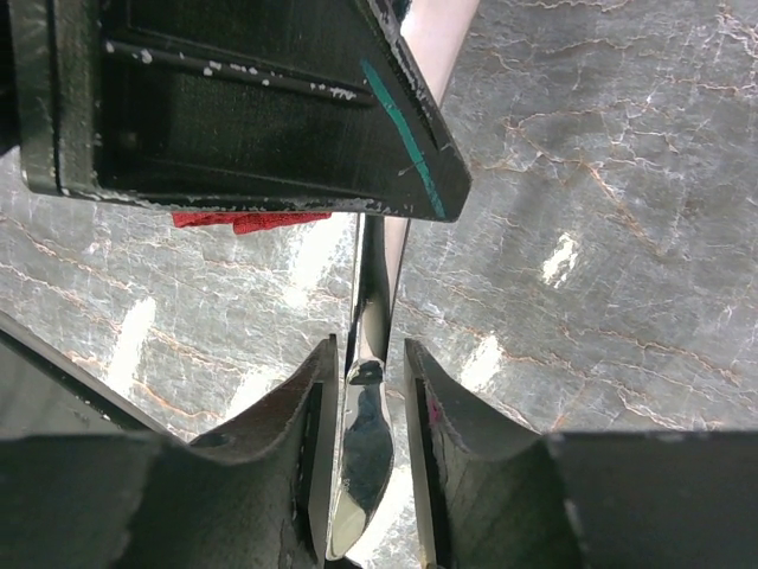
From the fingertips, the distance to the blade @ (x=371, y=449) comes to 3.0cm.
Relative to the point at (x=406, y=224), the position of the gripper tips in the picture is lower.
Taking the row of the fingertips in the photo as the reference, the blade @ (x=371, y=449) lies below it.
